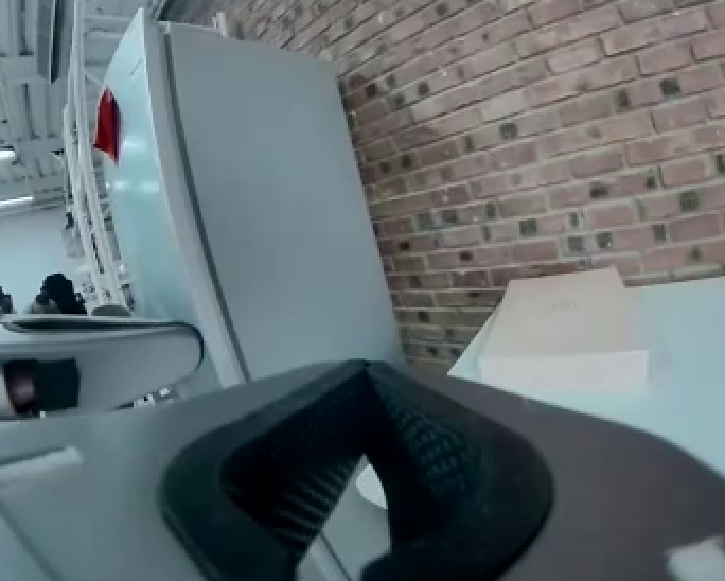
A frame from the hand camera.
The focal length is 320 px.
What distance is the folder @ (571,325) from the camera at? -> Estimated at 0.459 meters.
From the camera's point of view, is the point at (132,251) more than 0.3 meters away? (Y/N) -> Y
If you measured from the camera, would the point at (658,293) or the point at (134,280) be closer? -> the point at (658,293)
Using depth, how far is the folder @ (571,325) from the point at (102,51)? -> Straight line: 1.594 meters.
which of the point at (102,51) and the point at (225,47) does the camera see from farther away -> My answer is the point at (102,51).
